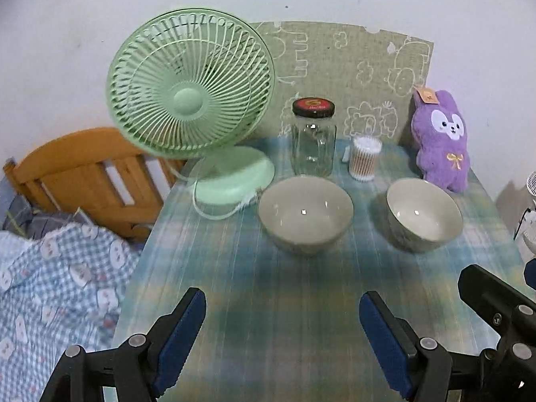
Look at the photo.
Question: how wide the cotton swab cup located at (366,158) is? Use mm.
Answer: About 49 millimeters across.

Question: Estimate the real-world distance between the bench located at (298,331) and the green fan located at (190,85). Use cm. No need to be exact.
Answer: approx 31 centimeters

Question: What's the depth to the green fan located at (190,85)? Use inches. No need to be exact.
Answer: I'd estimate 9 inches.

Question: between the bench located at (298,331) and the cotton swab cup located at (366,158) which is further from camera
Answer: The cotton swab cup is the more distant one.

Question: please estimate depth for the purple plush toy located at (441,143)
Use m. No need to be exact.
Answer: I'd estimate 0.38 meters.

